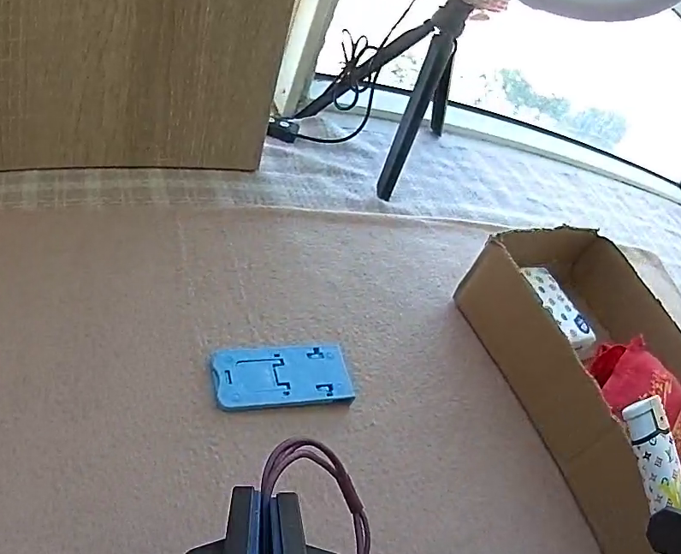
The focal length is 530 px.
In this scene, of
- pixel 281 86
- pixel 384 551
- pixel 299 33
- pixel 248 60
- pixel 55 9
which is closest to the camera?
pixel 384 551

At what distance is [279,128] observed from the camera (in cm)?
47.6

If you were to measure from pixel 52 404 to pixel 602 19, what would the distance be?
0.489m

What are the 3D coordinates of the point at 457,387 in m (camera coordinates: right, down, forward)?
(0.077, 0.069, 0.332)

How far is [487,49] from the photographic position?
61.3 cm

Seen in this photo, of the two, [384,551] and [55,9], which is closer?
[384,551]

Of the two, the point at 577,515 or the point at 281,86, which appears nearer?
the point at 577,515

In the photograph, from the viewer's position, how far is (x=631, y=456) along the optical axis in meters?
0.263

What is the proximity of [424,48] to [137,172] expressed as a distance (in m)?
0.376

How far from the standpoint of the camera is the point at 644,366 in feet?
1.036

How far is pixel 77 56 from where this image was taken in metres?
0.314

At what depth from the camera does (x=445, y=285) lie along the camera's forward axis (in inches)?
15.86

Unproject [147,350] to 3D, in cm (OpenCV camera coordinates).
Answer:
(-10.5, 3.9, 27.1)

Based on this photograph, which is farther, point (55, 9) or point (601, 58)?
point (601, 58)

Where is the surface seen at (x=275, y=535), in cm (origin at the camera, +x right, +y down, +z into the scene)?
(-1.2, 5.3, 9.8)

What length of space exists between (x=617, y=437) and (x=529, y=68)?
0.540 m

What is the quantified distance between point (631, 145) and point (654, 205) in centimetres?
11.1

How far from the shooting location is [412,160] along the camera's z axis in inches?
21.34

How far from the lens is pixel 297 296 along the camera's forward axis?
338mm

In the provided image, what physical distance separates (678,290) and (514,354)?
0.420m

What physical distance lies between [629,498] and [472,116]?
20.56 inches

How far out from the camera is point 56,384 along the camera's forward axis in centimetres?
23.6

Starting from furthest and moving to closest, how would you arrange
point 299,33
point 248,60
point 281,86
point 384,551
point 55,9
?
point 281,86, point 299,33, point 248,60, point 55,9, point 384,551
